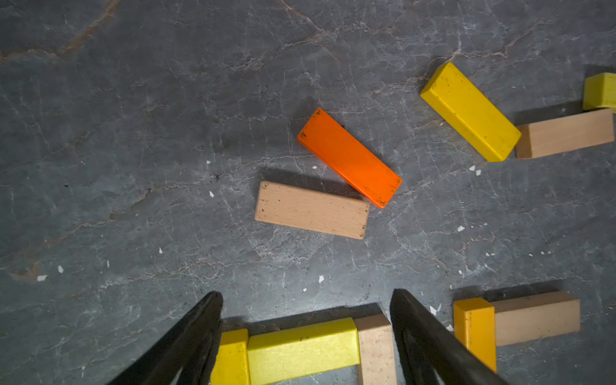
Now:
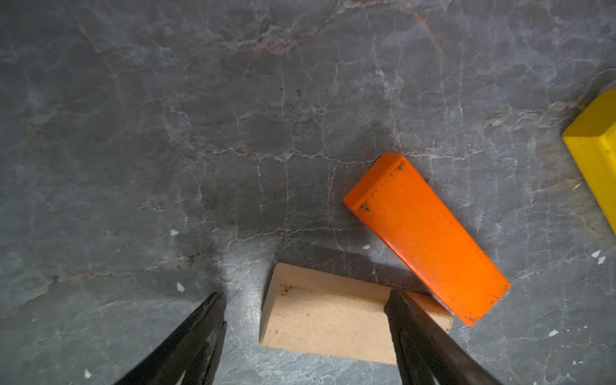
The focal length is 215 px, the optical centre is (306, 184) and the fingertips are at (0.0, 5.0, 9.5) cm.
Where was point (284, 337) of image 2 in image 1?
[267, 214]
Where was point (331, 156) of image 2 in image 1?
[287, 116]
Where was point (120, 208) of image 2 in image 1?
[182, 149]
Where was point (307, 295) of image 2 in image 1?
[277, 188]
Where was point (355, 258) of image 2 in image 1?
[308, 174]
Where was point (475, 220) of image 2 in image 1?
[379, 148]
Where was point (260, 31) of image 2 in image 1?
[246, 61]
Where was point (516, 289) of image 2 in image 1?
[421, 194]
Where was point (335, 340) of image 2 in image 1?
[296, 216]
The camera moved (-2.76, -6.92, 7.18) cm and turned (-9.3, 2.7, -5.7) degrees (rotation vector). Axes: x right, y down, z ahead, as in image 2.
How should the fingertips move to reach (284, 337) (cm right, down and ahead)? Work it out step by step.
Match in image 1: (267, 214)
Lens distortion: small
Corrected for the turn = (267, 214) rotated by (9.3, -2.7, 5.7) degrees = (256, 175)
Disparity in y = 175 - 337 = -162 px
Pixels from centre = 175 - 184 = -9 px
Depth = (focal length · move down - pixels from centre · move ahead) / disparity = (215 · (-6.92) - (-9) · 7.18) / (-162) = (-1487.8 - (-64.62)) / (-162) = -1423.18 / (-162) = 8.8 cm
Right of the camera ≈ -0.9 cm
Down from the camera ≈ 5.9 cm
From the fingertips = (right, down, depth) - fingertips = (-0.9, 5.9, 8.8) - (0.0, 5.0, 9.5) = (-0.9, 0.9, -0.7) cm
Would the fingertips close on that exact spot? yes
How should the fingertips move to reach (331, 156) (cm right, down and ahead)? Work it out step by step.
Match in image 1: (287, 116)
Lens distortion: small
Corrected for the turn = (287, 116) rotated by (9.3, -2.7, 5.7) degrees = (284, 73)
Disparity in y = 73 - 156 = -83 px
Pixels from centre = 73 - 184 = -111 px
Depth = (focal length · move down - pixels from centre · move ahead) / disparity = (215 · (-6.92) - (-111) · 7.18) / (-83) = (-1487.8 - (-796.98)) / (-83) = -690.82 / (-83) = 8.3 cm
Right of the camera = (x - centre x) · depth / focal length = (331 - 306) · 8.3 / 215 = 1.0 cm
Down from the camera = (y - centre y) · depth / focal length = (156 - 184) · 8.3 / 215 = -1.1 cm
From the fingertips = (right, down, depth) - fingertips = (1.0, -1.1, 8.3) - (0.0, 5.0, 9.5) = (1.0, -6.1, -1.2) cm
Would the fingertips close on that exact spot? no
